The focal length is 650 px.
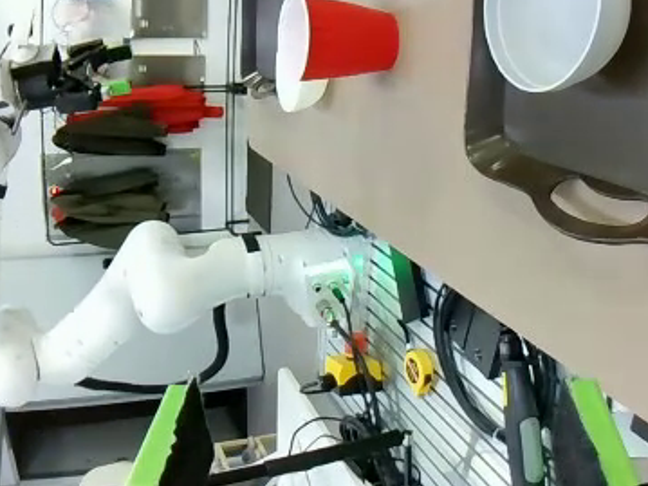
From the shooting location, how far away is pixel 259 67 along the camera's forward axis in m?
1.15

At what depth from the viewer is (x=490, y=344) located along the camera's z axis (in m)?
0.77

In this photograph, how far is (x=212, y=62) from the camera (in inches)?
163.74

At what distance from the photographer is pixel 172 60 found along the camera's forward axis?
4.07 meters

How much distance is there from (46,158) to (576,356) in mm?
4145

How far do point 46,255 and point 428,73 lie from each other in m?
4.19

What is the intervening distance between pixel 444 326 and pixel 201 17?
3.64 meters

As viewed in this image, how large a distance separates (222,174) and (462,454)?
3.84 metres

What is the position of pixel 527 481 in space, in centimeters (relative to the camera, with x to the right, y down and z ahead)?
(22.1, 26.6, 66.7)

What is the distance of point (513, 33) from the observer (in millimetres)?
411

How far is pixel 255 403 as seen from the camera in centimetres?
549.8

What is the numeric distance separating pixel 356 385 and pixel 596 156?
30.17 inches

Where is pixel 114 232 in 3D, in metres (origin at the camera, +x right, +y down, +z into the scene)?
(-1.411, -0.064, 4.259)

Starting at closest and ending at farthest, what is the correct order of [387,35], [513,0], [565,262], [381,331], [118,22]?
[513,0]
[565,262]
[387,35]
[381,331]
[118,22]

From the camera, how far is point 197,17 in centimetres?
400.9

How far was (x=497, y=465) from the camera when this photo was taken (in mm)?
785

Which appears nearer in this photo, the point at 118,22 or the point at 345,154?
the point at 345,154

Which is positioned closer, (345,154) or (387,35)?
(387,35)

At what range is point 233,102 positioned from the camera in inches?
170.71

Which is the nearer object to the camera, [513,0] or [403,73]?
[513,0]

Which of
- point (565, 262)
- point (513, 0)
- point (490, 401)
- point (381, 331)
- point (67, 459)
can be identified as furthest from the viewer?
point (67, 459)

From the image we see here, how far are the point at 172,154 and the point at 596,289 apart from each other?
4165mm

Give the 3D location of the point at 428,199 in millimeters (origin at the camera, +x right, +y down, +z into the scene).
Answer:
(101, -41, 623)
